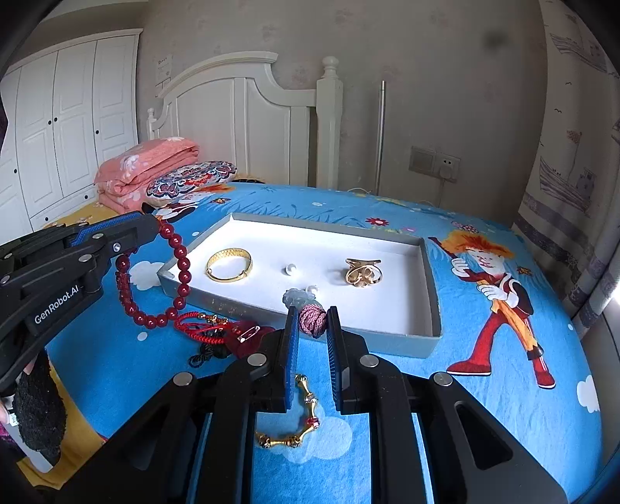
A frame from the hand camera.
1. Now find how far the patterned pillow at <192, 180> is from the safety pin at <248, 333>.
71.7 centimeters or so.
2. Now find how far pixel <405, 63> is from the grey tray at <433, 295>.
79.6 centimeters or so.
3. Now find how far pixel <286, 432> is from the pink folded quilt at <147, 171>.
122.4 centimeters or so.
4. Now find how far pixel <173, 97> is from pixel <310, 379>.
168.6 centimeters or so.
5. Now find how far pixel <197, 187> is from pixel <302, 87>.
56.8 centimeters or so.
